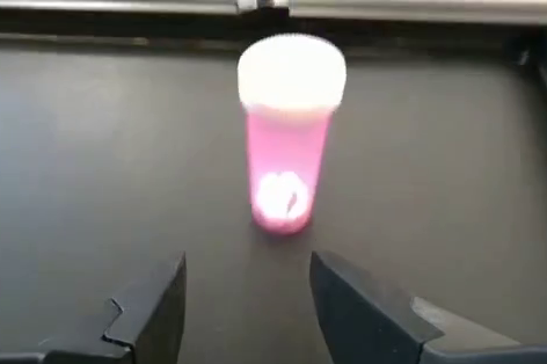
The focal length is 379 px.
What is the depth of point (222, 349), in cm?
11.3
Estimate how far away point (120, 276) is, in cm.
13.0
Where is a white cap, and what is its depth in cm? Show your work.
Pixel: (291, 74)
Edges: (237, 72), (346, 72)
Size in the image = 346 - 237 = 109 px
Physical size ~ 2.6 cm
Depth = focal length * physical size / size in the image = 379 * 2.6 / 109 = 9.0 cm
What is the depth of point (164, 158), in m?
0.162
